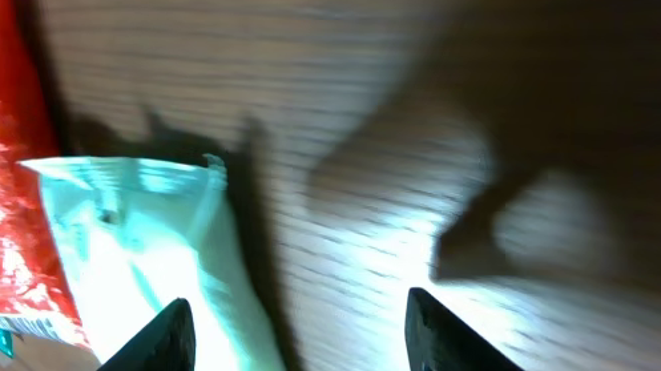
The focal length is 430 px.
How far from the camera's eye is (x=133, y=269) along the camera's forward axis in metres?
0.117

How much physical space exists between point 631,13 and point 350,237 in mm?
71

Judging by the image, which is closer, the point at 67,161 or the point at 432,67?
the point at 432,67

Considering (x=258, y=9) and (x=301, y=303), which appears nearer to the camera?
(x=258, y=9)

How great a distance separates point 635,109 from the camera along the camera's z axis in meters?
0.075

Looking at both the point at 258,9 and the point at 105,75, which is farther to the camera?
the point at 105,75

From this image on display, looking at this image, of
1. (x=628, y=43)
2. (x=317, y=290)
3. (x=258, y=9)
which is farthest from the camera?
(x=317, y=290)

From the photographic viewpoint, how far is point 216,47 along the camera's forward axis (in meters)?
0.106

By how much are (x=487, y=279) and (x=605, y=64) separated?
1.93 inches

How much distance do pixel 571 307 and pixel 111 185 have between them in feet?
0.387

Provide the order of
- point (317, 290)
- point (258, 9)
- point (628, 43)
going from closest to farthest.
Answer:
point (628, 43), point (258, 9), point (317, 290)

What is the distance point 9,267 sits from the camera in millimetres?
144

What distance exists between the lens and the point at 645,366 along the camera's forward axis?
92mm

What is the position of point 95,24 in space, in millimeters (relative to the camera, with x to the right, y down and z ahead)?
(-70, -48, 121)

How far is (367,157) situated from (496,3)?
4.0 centimetres

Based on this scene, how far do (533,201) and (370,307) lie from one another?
0.051 meters

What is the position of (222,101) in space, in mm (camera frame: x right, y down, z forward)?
(-29, -22, 112)

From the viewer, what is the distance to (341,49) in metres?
0.093

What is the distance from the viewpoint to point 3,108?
126 mm

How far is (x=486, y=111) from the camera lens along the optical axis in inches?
3.36

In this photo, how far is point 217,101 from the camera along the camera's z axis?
0.370ft

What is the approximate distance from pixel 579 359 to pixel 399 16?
0.267 feet

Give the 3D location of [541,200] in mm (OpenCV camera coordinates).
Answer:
(41, 3, 88)
